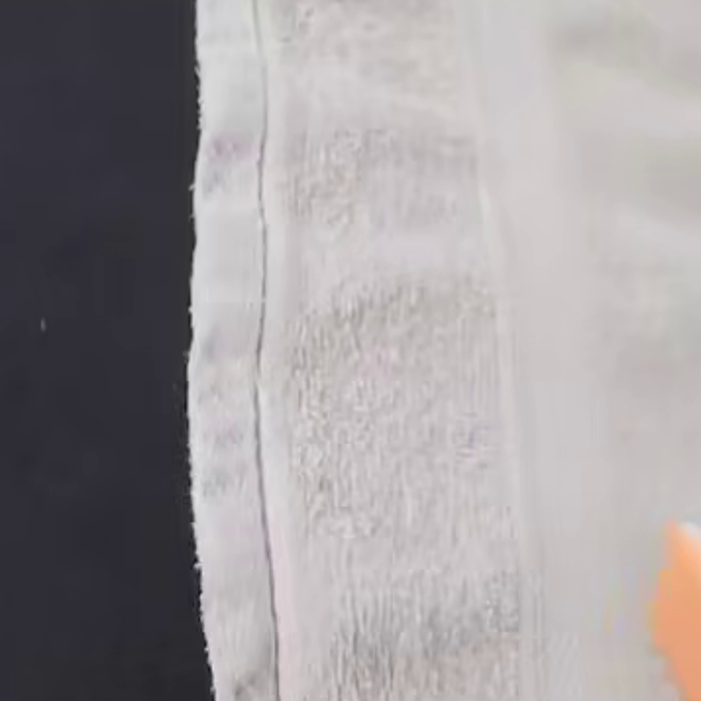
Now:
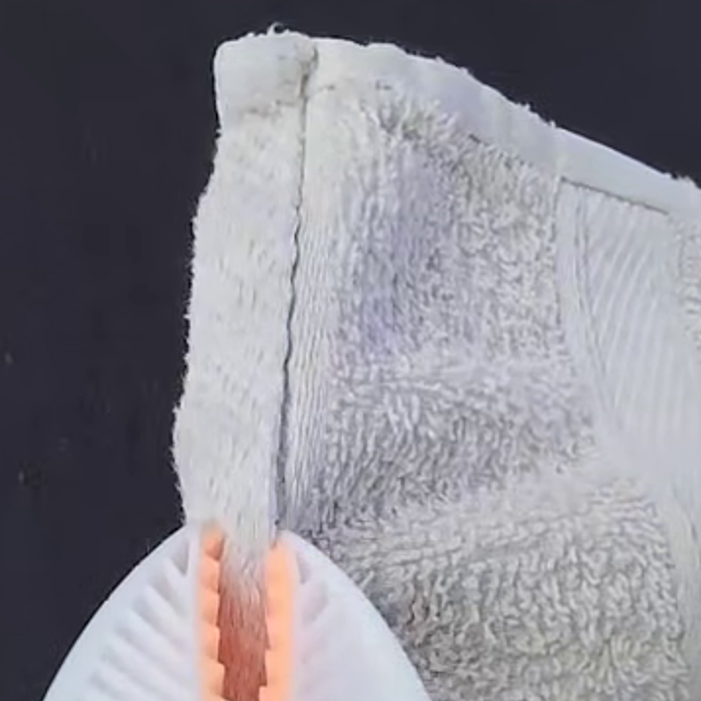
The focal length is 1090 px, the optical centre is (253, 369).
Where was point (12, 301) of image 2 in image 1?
out of view
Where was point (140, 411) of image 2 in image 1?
out of view
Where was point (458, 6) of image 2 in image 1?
out of view
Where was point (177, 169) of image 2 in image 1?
out of view
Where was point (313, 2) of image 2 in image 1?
out of view
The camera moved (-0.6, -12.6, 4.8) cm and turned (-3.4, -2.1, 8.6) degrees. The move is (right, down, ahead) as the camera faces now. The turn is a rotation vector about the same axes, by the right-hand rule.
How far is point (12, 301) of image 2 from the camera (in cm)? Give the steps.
Same point in image 1: out of view, so can't triangulate
Estimated depth: about 19.3 cm
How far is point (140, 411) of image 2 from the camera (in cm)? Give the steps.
Same point in image 1: out of view, so can't triangulate
Estimated depth: about 19.1 cm
